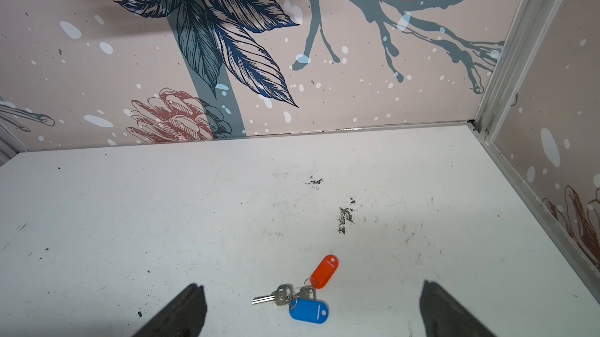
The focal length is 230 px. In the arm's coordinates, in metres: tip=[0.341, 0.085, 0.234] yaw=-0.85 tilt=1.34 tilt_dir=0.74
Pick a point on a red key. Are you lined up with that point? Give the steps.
Red key: pixel (322, 274)
Where the gripper would land if lowered straight down: below the image
Gap right in the image ≈ -0.006 m
Gap up in the image ≈ 0.109 m
Image right, in the arm's axes = (cos(yaw), sin(yaw)) = (cos(-0.85), sin(-0.85)) = (0.660, -0.751)
Image up, in the arm's axes = (-sin(yaw), cos(yaw)) = (0.751, 0.660)
Move = gap right * image right + gap up * image up = -0.006 * (0.660, -0.751) + 0.109 * (0.751, 0.660) = (0.078, 0.076) m
New position = tip + move = (0.341, 0.085) + (0.078, 0.076) = (0.419, 0.161) m
Length of the move = sqrt(0.078^2 + 0.076^2) = 0.109 m
Lined up (within 0.02 m)? 0.109 >= 0.02, so no
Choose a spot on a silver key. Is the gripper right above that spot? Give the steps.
Silver key: pixel (283, 294)
Where the gripper would land if lowered straight down: below the image
Gap right in the image ≈ -0.059 m
Gap up in the image ≈ 0.088 m
Image right, in the arm's axes = (cos(yaw), sin(yaw)) = (cos(-0.85), sin(-0.85)) = (0.660, -0.751)
Image up, in the arm's axes = (-sin(yaw), cos(yaw)) = (0.751, 0.660)
Move = gap right * image right + gap up * image up = -0.059 * (0.660, -0.751) + 0.088 * (0.751, 0.660) = (0.027, 0.102) m
New position = tip + move = (0.341, 0.085) + (0.027, 0.102) = (0.368, 0.187) m
Length of the move = sqrt(0.027^2 + 0.102^2) = 0.106 m
Lined up (within 0.02 m)? 0.106 >= 0.02, so no
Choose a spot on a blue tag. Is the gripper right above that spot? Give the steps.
Blue tag: pixel (306, 310)
Where the gripper would land if lowered straight down: below the image
Gap right in the image ≈ -0.028 m
Gap up in the image ≈ 0.068 m
Image right, in the arm's axes = (cos(yaw), sin(yaw)) = (cos(-0.85), sin(-0.85)) = (0.660, -0.751)
Image up, in the arm's axes = (-sin(yaw), cos(yaw)) = (0.751, 0.660)
Move = gap right * image right + gap up * image up = -0.028 * (0.660, -0.751) + 0.068 * (0.751, 0.660) = (0.033, 0.066) m
New position = tip + move = (0.341, 0.085) + (0.033, 0.066) = (0.374, 0.151) m
Length of the move = sqrt(0.033^2 + 0.066^2) = 0.074 m
Lined up (within 0.02 m)? 0.074 >= 0.02, so no
